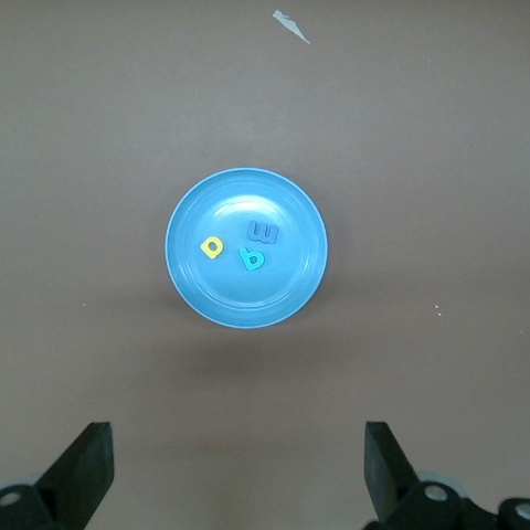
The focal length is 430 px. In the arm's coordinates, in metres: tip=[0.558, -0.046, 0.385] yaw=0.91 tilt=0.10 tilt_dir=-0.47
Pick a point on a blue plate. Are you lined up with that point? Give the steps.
Blue plate: at (242, 300)
Spot straight below the gripper: (253, 263)
Offset right in the image: about -0.015 m
Offset up in the image: about -0.049 m
Image right, in the arm's axes = (cos(yaw), sin(yaw)) = (cos(0.91), sin(0.91)) = (0.614, 0.790)
Image up, in the arm's axes = (-sin(yaw), cos(yaw)) = (-0.790, 0.614)
Move = offset right * image right + offset up * image up = -0.015 * (0.614, 0.790) + (-0.049) * (-0.790, 0.614) = (0.030, -0.042) m
Goal = tip + move = (0.558, -0.046) + (0.030, -0.042) = (0.588, -0.088) m
Distance to move = sqrt(0.030^2 + (-0.042)^2) = 0.052 m
Lined up (within 0.02 m)? 0.052 >= 0.02, so no
